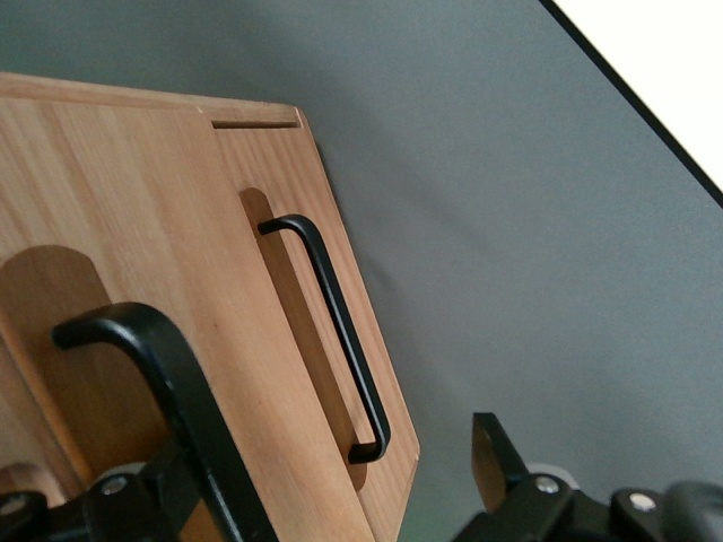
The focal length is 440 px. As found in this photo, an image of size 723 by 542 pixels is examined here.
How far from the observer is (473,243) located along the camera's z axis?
360 mm

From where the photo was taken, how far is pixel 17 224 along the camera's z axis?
0.416 ft

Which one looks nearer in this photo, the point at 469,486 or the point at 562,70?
the point at 562,70

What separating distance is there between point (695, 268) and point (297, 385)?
0.296 metres

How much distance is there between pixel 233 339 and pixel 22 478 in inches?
3.59

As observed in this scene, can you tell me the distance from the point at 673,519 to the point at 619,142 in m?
0.289

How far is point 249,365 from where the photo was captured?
7.93 inches

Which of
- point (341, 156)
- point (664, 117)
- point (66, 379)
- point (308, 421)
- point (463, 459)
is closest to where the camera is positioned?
point (66, 379)

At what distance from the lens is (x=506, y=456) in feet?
0.358

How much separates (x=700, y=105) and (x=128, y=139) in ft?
1.109

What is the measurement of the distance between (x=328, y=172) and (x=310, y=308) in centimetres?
16.0

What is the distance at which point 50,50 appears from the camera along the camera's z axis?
0.427 metres

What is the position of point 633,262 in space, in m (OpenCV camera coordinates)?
(0.202, -0.007, 0.327)

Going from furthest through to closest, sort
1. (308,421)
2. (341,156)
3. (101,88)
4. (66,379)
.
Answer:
1. (341,156)
2. (308,421)
3. (101,88)
4. (66,379)

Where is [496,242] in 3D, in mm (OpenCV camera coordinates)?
(105, -24, 354)

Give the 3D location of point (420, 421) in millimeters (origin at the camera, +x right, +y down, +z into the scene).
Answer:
(54, 150, 433)

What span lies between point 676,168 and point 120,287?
345 millimetres

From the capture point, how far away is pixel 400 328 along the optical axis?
406mm

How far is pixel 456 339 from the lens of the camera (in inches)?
15.44

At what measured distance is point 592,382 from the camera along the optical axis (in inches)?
14.39

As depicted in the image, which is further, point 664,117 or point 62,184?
point 664,117

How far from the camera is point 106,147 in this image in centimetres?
16.1
